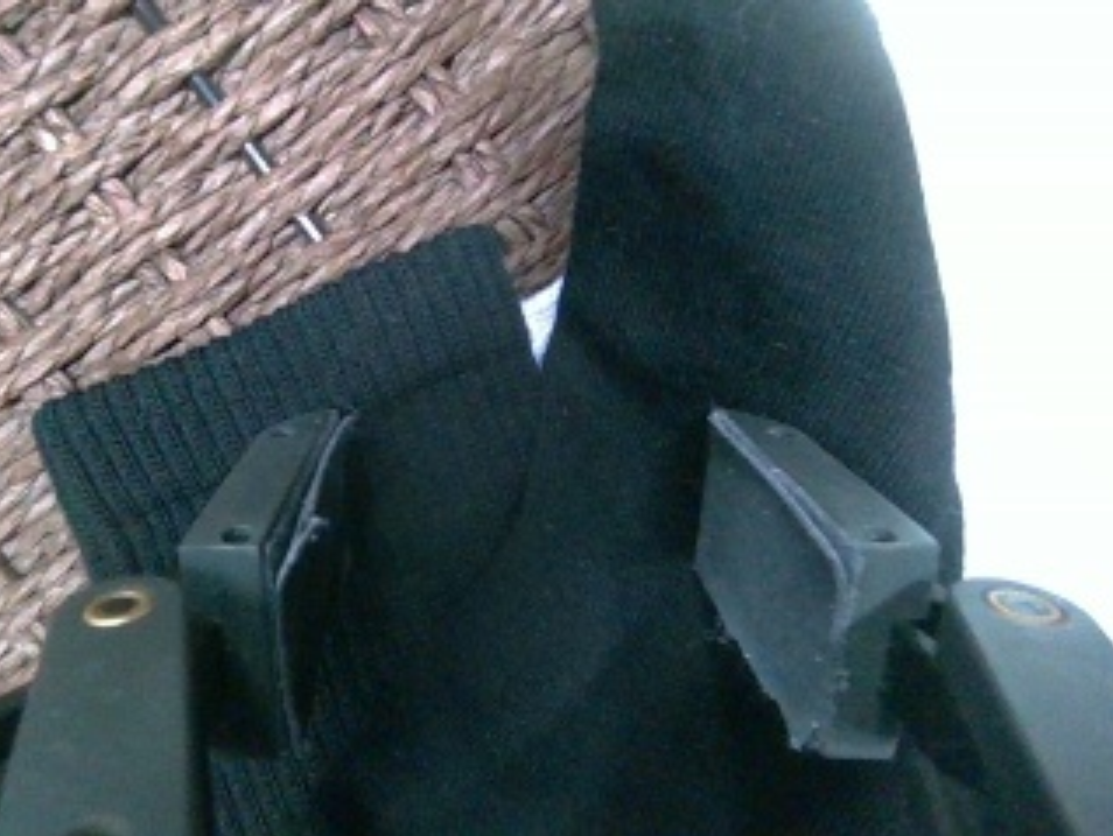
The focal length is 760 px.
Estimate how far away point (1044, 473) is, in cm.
11.5
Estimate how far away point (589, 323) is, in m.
0.102
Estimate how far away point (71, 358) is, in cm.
11.5
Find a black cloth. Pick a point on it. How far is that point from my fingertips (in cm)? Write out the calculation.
Where the fingertips would meet: pixel (520, 463), depth ≈ 11.2 cm
Black cloth: pixel (540, 711), depth ≈ 10.7 cm
Ahead = object depth − fingertip depth = 10.7 − 11.2 = -0.5 cm
Right of the fingertips ≈ 0.2 cm
Down from the fingertips ≈ 3.5 cm
Total distance = √(ahead² + right² + down²) = √((-0.5)² + 0.2² + 3.5²) = 3.5 cm
